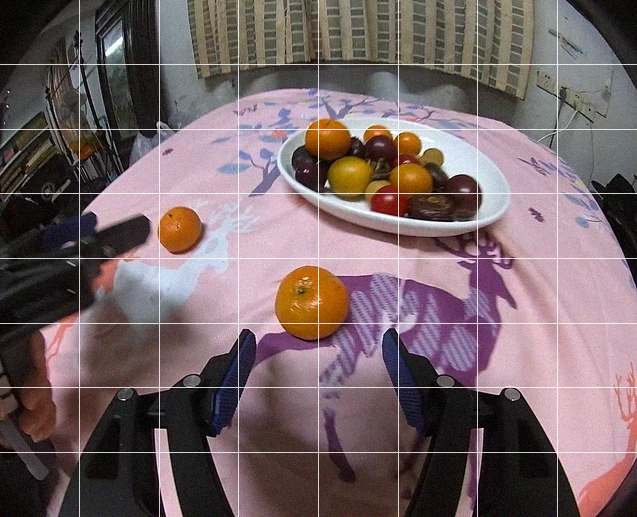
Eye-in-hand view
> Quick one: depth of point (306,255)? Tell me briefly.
0.182 m, roughly.
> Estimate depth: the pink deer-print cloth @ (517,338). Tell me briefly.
Roughly 0.129 m from the viewpoint.
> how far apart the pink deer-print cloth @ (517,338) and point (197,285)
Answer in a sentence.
I get 0.246 m.
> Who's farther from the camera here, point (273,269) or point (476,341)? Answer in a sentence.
Point (273,269) is further.
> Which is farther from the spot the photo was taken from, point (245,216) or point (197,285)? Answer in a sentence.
I'd go with point (245,216).
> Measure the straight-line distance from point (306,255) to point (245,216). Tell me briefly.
Roughly 0.081 m in a straight line.
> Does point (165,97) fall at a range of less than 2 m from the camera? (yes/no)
yes
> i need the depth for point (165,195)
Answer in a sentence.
That's 0.260 m.
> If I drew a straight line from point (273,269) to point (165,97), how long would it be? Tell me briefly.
Around 1.684 m, point to point.
